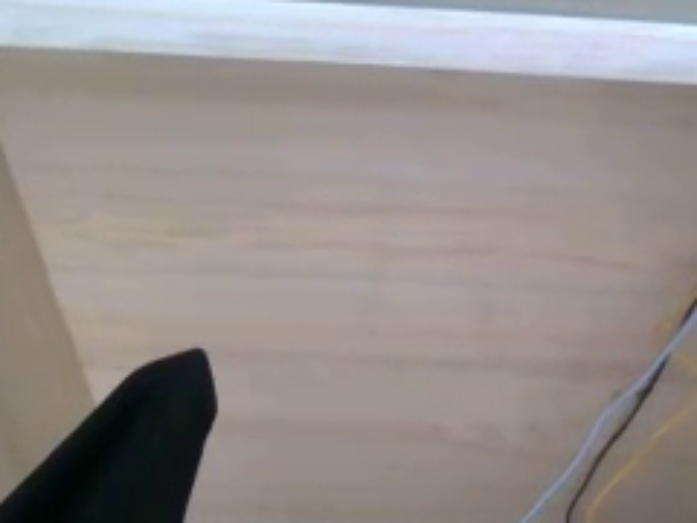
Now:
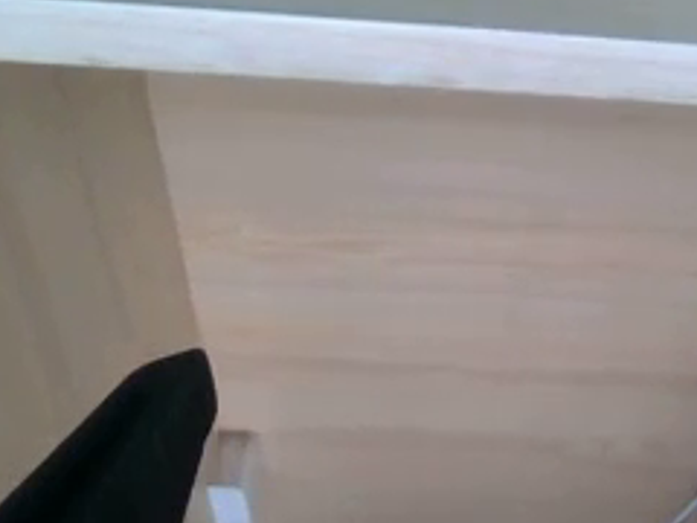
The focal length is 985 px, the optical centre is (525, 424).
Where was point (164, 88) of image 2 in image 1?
out of view
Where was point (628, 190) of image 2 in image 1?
[468, 172]
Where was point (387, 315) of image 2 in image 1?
[248, 300]
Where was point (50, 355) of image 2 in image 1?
out of view
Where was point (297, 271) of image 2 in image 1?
[151, 257]
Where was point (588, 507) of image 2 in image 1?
[478, 494]
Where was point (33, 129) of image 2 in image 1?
out of view
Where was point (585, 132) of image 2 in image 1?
[416, 113]
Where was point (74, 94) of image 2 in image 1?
out of view
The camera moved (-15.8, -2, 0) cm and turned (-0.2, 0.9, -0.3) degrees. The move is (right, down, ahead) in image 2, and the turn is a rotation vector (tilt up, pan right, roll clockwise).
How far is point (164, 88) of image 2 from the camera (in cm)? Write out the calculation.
Same point in image 1: out of view, so can't triangulate
Depth by eye ≈ 79.3 cm
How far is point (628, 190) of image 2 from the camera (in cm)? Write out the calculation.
Same point in image 1: (468, 172)
Lens distortion: small
Corrected for the turn = (468, 172) rotated by (0.2, -0.9, 0.3) degrees = (454, 168)
Shift in x = 454 - 628 = -174 px
Pixels from centre = 454 - 525 = -71 px
Depth = (focal length * move right - pixels from centre * move ahead) / shift = (985 * (-15.8) - (-71) * 0) / (-174) = (-15563 - 0) / (-174) = -15563 / (-174) = 89.4 cm
